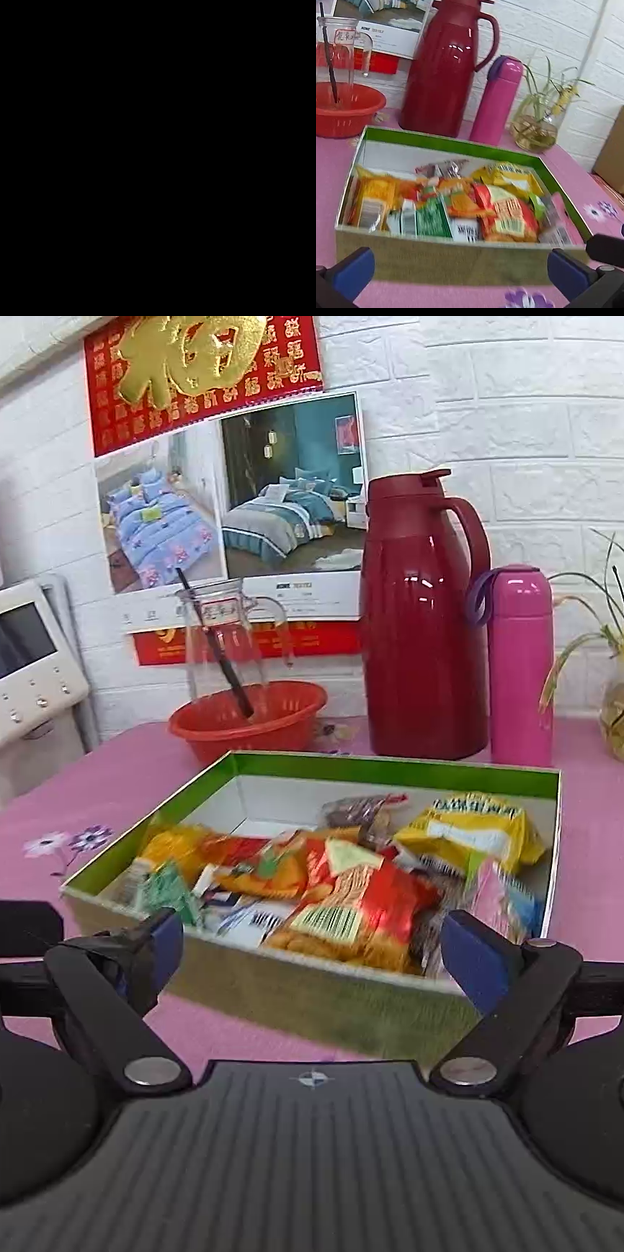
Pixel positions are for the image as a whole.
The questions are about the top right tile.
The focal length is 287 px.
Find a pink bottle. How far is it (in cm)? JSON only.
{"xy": [495, 102], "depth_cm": 52.6}
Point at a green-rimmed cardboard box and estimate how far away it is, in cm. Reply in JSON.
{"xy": [455, 261], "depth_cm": 25.7}
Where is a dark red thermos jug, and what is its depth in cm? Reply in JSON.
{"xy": [445, 70], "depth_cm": 50.9}
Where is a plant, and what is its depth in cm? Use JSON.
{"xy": [535, 127], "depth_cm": 63.4}
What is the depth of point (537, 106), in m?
0.596
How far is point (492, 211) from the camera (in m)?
0.307
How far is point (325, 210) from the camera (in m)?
0.320
